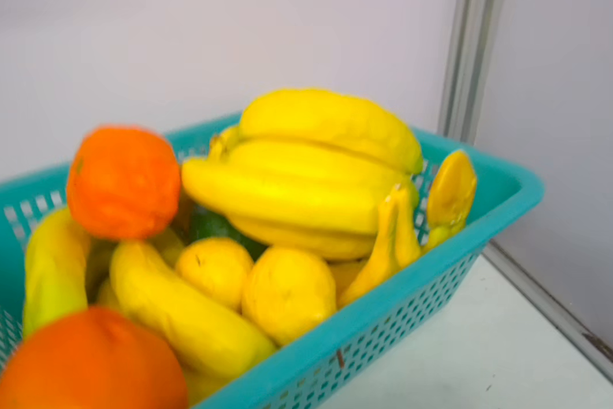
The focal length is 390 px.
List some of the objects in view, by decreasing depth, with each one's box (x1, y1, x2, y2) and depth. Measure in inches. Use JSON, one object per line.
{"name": "yellow banana", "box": [239, 89, 423, 174], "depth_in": 10.0}
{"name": "yellow banana", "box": [225, 139, 417, 196], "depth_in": 9.5}
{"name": "yellow banana bunch", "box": [182, 90, 423, 261], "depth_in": 9.3}
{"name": "yellow lemon", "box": [175, 237, 253, 311], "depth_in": 9.2}
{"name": "yellow banana", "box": [228, 215, 374, 261], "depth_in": 9.2}
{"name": "yellow banana", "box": [181, 159, 389, 235], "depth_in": 8.9}
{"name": "yellow banana", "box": [388, 189, 422, 269], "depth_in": 8.7}
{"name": "yellow banana", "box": [23, 208, 92, 337], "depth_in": 8.7}
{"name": "yellow banana", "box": [339, 198, 400, 306], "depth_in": 8.4}
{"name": "yellow lemon", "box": [243, 246, 337, 345], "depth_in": 8.1}
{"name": "yellow banana", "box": [110, 241, 276, 379], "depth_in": 7.4}

